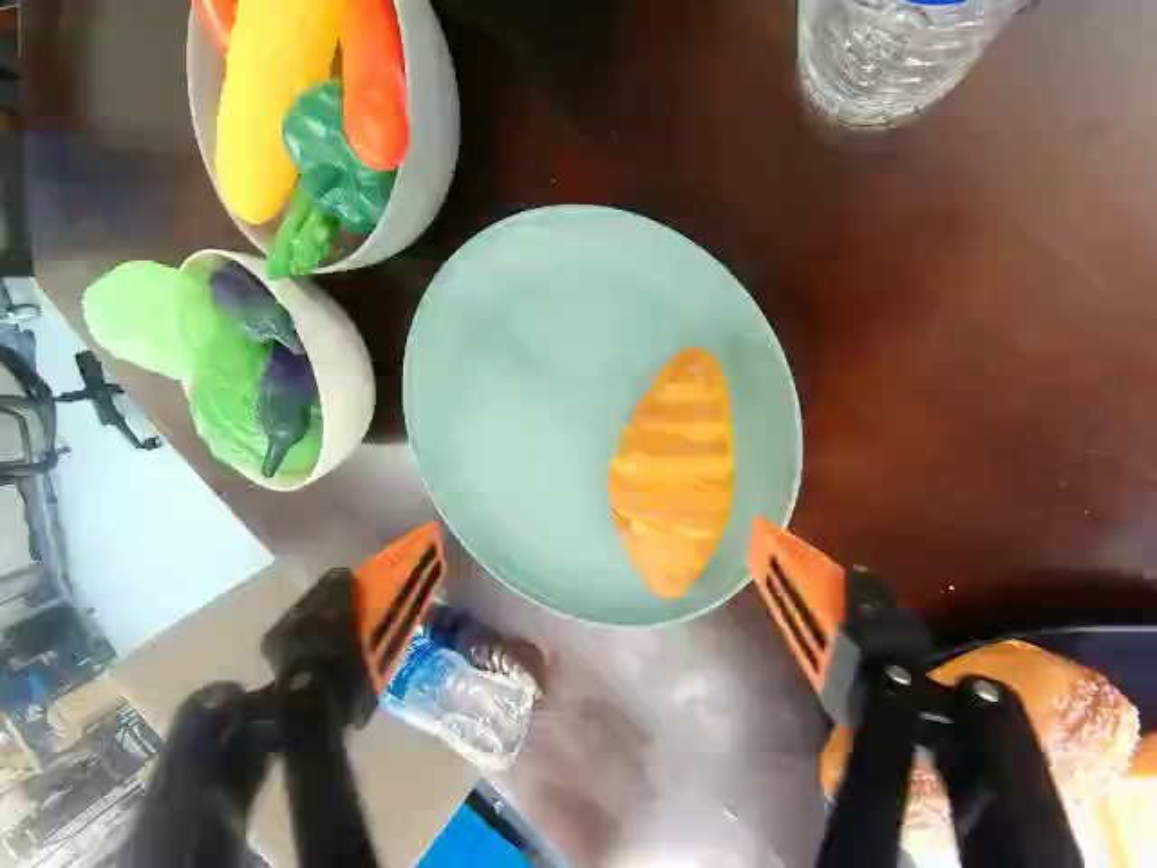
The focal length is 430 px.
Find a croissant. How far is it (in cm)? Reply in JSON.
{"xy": [678, 472], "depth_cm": 21.1}
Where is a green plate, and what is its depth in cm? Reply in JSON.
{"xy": [498, 424], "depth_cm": 28.9}
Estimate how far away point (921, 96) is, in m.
0.144
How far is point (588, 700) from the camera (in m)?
0.348
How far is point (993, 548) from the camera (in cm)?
20.0
